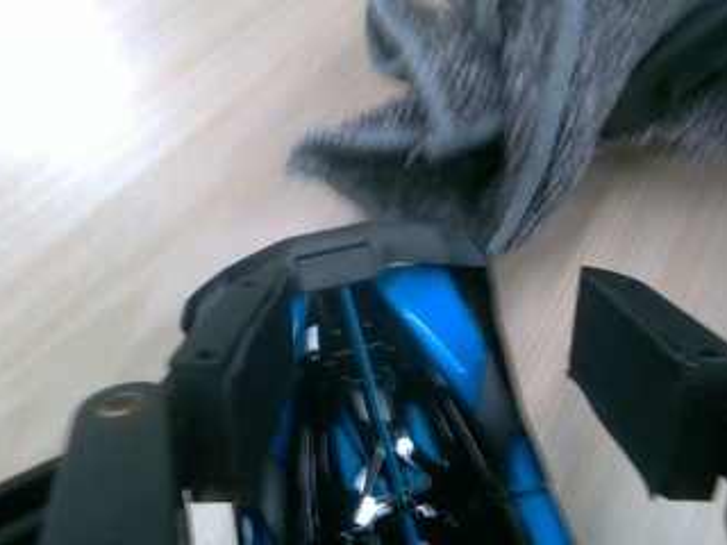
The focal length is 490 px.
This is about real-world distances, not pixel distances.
Length of the straight line joining the spot at column 689, row 393 and the spot at column 194, row 89? A rough figure will do. Use a full sentence. -> The estimated distance from the spot at column 194, row 89 to the spot at column 689, row 393 is 0.18 meters.
Length of the straight line joining the spot at column 196, row 101 and the spot at column 169, row 341? A rough figure will do. Use a full sentence. -> The estimated distance from the spot at column 169, row 341 to the spot at column 196, row 101 is 0.09 meters.
Length of the straight line joining the spot at column 291, row 332 and the spot at column 385, row 230? A rough figure will do. Use a full sentence. -> The estimated distance from the spot at column 385, row 230 to the spot at column 291, row 332 is 0.04 meters.
